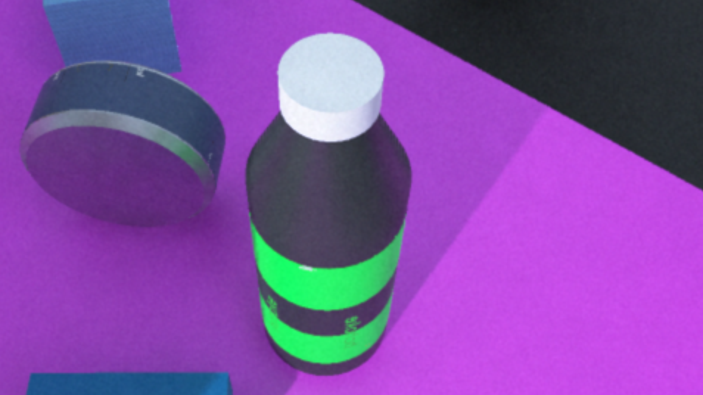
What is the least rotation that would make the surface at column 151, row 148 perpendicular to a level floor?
Roughly 1°
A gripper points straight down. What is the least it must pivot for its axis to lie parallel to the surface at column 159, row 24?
Roughly 0°
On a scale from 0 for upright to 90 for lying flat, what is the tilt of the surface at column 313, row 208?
Roughly 24°
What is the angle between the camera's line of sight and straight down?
Roughly 33°
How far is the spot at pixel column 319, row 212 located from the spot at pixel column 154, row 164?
Roughly 11.6 centimetres
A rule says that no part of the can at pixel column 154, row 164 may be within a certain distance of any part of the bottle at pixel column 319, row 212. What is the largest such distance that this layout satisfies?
Roughly 3.8 centimetres
